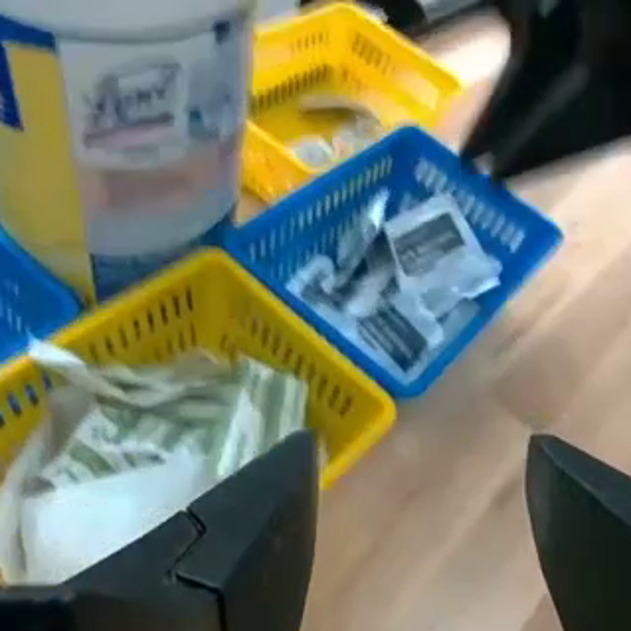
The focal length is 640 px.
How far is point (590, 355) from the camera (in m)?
0.38
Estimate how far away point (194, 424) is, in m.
0.25
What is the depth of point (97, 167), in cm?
22.0
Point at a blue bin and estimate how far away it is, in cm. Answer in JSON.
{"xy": [410, 167], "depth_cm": 38.0}
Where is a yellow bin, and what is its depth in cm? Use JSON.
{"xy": [202, 307], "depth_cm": 29.6}
